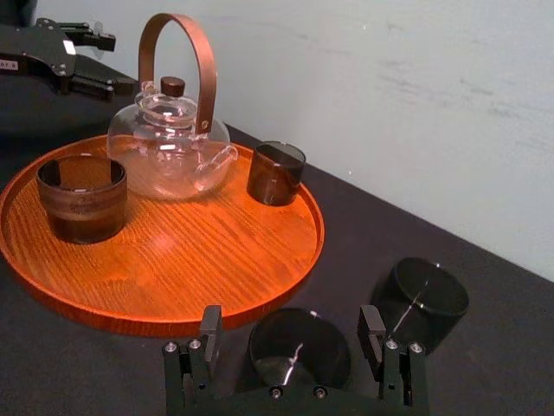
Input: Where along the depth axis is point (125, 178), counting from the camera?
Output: 31.1 centimetres.
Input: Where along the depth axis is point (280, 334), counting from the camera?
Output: 25.4 centimetres.
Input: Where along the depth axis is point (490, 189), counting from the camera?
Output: 44.3 centimetres.
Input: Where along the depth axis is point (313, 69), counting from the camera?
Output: 51.7 centimetres.
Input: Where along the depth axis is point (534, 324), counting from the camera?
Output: 36.0 centimetres.
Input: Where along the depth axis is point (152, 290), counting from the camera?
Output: 28.8 centimetres.
